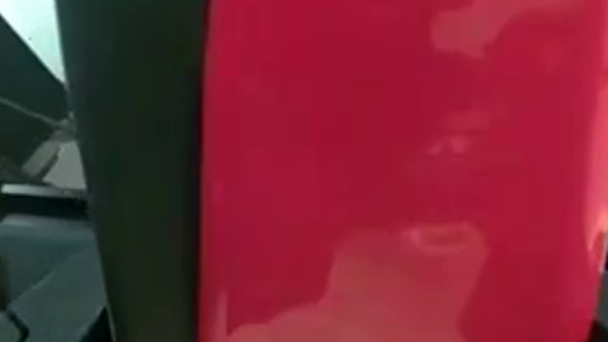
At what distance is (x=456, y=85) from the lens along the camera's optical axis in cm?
6.0

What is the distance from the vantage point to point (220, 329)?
6.5cm

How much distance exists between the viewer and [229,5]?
5.3cm

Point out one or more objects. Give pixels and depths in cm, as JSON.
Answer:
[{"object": "glossy red stapler", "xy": [396, 121], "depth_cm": 6.0}]

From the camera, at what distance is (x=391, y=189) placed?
62 mm

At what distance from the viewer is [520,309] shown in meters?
0.070

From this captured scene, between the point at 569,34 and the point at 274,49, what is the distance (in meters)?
0.025

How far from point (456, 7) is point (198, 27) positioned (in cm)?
2.0

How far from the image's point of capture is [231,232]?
6.1 centimetres

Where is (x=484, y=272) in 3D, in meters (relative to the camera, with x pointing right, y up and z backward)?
(0.016, -0.009, -0.067)

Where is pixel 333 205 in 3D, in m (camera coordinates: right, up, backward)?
(0.002, -0.003, -0.062)

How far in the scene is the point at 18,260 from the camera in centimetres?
14.7

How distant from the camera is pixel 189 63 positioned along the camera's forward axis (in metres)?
0.055
